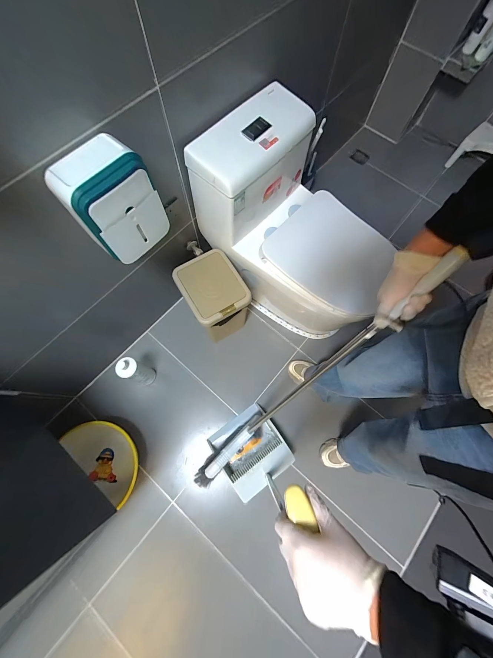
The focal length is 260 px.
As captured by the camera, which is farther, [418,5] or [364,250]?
[418,5]

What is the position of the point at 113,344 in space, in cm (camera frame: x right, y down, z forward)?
(-59.1, 6.7, 114.2)

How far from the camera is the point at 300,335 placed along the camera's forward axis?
121.9cm

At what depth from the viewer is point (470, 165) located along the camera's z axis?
1537 millimetres

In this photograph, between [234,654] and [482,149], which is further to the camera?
[482,149]

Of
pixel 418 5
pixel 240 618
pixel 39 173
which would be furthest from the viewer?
pixel 418 5

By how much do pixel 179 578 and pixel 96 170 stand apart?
1.49 metres

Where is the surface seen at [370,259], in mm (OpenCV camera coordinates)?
(458, -255, 948)

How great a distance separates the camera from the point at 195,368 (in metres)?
1.19

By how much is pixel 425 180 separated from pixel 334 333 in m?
1.47

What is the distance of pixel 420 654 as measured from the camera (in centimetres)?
21.4

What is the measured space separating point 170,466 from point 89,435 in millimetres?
348

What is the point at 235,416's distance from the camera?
109.6cm

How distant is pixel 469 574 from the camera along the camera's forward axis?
222 millimetres

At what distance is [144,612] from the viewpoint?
3.215 feet

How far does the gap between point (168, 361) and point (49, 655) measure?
1.04m

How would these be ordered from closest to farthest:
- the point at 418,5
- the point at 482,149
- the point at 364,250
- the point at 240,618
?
1. the point at 364,250
2. the point at 240,618
3. the point at 418,5
4. the point at 482,149

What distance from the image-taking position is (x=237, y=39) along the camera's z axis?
66.1 cm

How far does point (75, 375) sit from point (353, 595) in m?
1.17

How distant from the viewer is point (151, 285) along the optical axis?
1.09 meters

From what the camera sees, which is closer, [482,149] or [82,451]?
[82,451]

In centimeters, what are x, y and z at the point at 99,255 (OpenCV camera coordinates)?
(-40.9, -20.4, 71.4)

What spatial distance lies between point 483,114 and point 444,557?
2.22m
